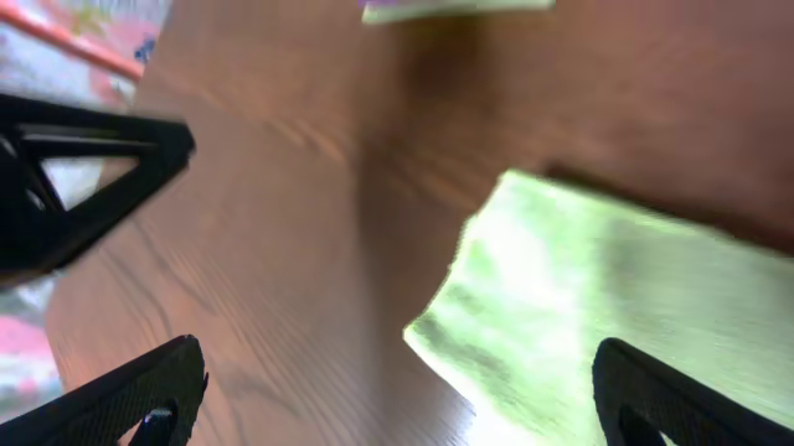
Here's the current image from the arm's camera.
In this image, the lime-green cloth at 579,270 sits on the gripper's right.
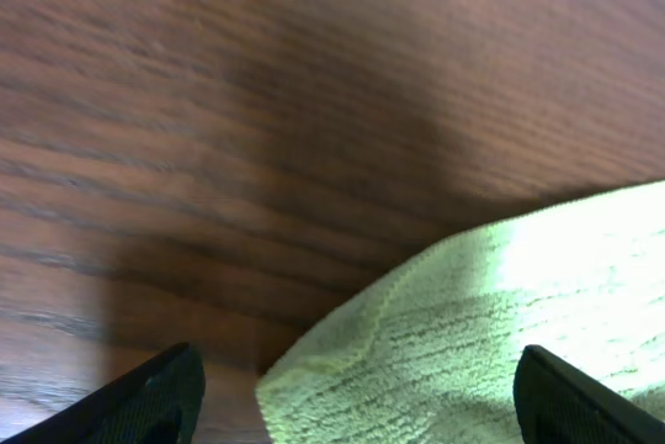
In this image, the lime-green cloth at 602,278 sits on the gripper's right.
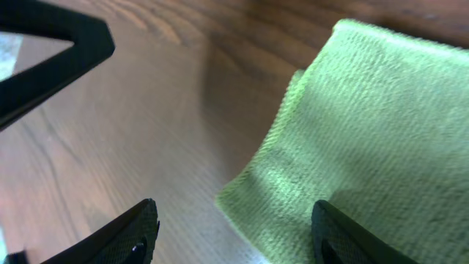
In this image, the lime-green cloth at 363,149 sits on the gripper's right.
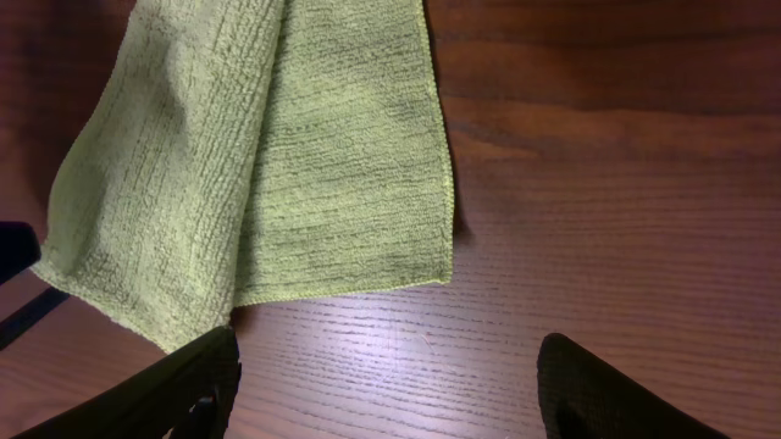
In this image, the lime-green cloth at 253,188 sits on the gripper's left.
